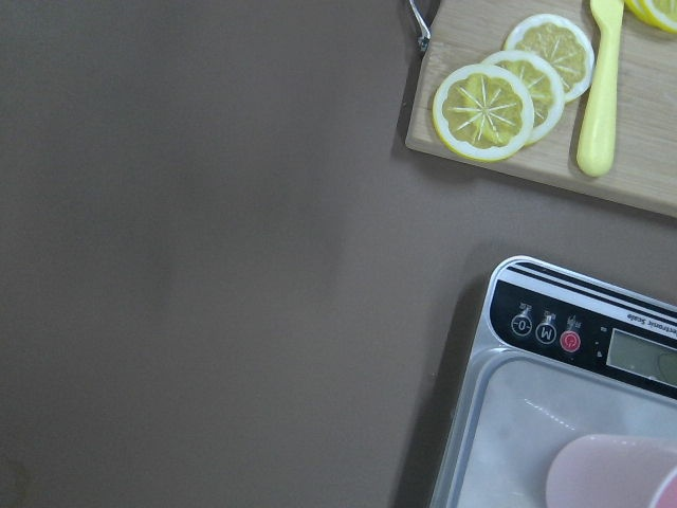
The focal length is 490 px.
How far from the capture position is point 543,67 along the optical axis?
291 mm

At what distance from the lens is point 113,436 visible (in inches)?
10.34

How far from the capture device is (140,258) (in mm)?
277

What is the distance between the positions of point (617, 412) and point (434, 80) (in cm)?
20.8

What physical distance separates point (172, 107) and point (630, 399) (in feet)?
0.99

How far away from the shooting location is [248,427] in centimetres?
27.0

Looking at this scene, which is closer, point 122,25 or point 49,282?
point 49,282

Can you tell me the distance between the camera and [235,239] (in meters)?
0.28

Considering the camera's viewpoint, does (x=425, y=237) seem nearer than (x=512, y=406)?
No

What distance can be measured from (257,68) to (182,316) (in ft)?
0.51

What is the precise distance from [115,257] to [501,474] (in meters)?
0.23

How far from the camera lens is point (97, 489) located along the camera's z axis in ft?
0.85

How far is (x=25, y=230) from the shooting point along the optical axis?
0.27m

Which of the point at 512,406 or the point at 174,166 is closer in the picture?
the point at 512,406

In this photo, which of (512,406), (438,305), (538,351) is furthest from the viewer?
(438,305)

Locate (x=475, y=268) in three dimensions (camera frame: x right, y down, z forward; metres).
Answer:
(0.082, 0.007, 0.296)

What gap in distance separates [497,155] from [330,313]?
0.13 m

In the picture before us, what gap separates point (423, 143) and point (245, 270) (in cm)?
12.8

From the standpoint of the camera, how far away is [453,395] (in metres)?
0.28

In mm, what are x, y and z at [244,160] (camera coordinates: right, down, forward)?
(-56, -57, 291)

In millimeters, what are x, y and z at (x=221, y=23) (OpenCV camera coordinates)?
(-72, -143, 301)

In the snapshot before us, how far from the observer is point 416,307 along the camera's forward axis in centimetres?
28.9

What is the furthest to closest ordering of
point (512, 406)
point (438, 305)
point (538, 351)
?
point (438, 305)
point (538, 351)
point (512, 406)
